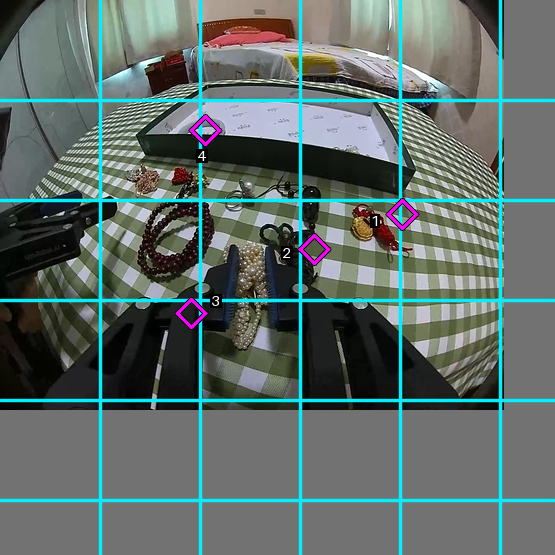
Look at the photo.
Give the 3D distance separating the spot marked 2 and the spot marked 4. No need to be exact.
approx. 226 millimeters
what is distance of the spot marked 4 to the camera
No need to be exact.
approx. 269 millimeters
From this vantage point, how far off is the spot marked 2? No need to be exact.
approx. 137 millimeters
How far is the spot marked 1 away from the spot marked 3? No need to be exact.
approx. 191 millimeters
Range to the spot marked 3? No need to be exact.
approx. 61 millimeters
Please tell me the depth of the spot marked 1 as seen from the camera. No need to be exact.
approx. 147 millimeters
